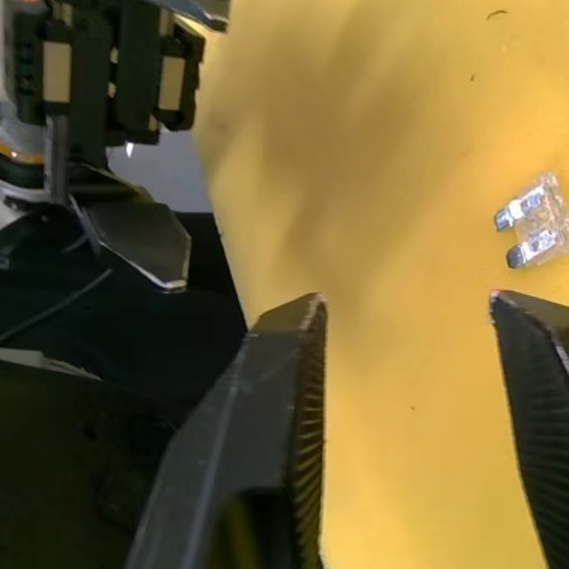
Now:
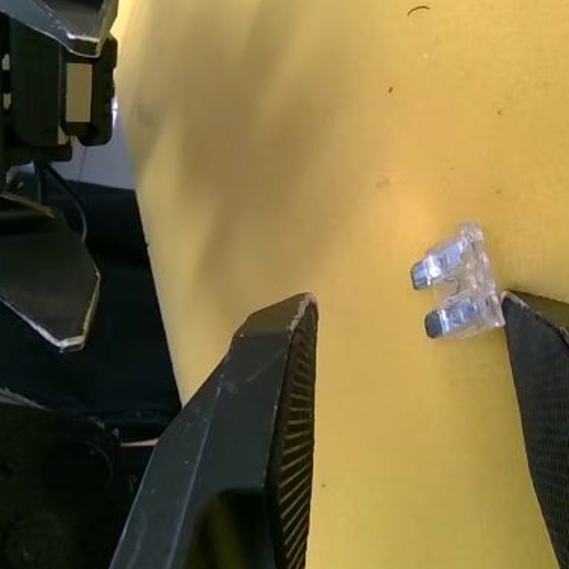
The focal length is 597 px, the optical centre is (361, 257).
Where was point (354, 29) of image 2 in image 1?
[439, 32]
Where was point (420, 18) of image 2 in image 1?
[499, 20]
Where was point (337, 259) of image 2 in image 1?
[424, 218]
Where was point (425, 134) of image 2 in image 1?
[505, 109]
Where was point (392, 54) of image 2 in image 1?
[474, 49]
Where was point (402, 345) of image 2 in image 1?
[487, 278]
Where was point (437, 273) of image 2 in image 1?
[519, 215]
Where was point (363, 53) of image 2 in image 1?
[447, 50]
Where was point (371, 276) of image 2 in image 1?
[457, 227]
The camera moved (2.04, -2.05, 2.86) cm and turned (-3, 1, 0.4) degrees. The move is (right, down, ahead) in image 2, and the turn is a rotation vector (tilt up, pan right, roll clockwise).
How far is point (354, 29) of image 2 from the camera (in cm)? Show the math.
Match in image 1: (439, 32)
Lens distortion: small
With the camera's turn undone = (439, 32) rotated by (3, -1, -0.4) degrees = (428, -4)
Parallax in x = 428 - 354 = 74 px
Pixels from centre = 428 - 361 = 67 px
Depth = (focal length * move right - pixels from centre * move ahead) / parallax = (597 * 2.04 - 67 * 2.86) / 74 = (1217.88 - 191.62) / 74 = 1026.26 / 74 = 13.9 cm
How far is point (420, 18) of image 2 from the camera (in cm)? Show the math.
Match in image 1: (499, 20)
Lens distortion: small
With the camera's turn undone = (499, 20) rotated by (3, -1, -0.4) degrees = (489, -17)
Parallax in x = 489 - 420 = 69 px
Pixels from centre = 489 - 361 = 128 px
Depth = (focal length * move right - pixels from centre * move ahead) / parallax = (597 * 2.04 - 128 * 2.86) / 69 = (1217.88 - 366.08) / 69 = 851.8 / 69 = 12.3 cm
